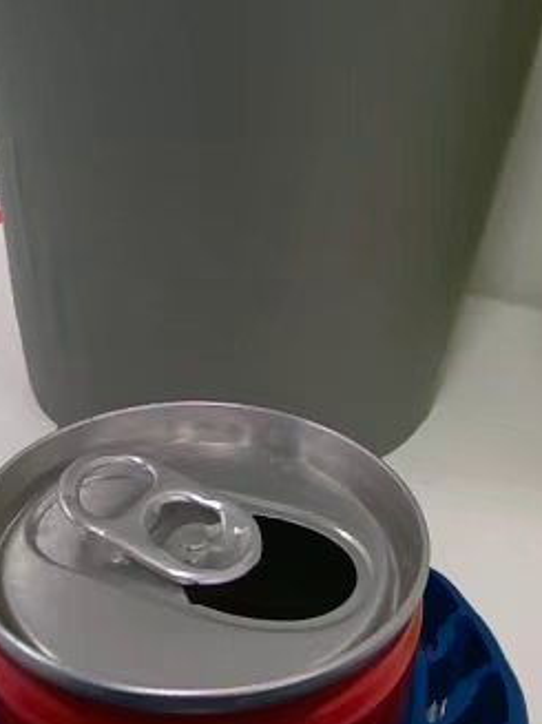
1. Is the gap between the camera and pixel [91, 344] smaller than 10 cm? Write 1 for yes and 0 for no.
0
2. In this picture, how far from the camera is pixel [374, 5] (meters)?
0.196 m.
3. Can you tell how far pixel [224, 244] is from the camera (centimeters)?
22.6 cm.
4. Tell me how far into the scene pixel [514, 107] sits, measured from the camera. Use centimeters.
25.3 cm.
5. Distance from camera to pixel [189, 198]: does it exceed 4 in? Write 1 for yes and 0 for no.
1
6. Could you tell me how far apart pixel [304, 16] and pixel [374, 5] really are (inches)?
0.7 in.
